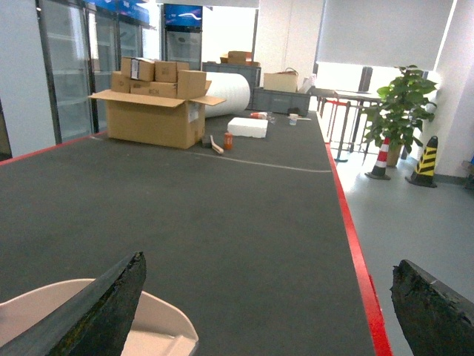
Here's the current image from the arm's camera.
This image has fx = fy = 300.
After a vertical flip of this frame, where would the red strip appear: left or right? Right.
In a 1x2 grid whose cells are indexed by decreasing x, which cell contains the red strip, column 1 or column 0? Column 0.
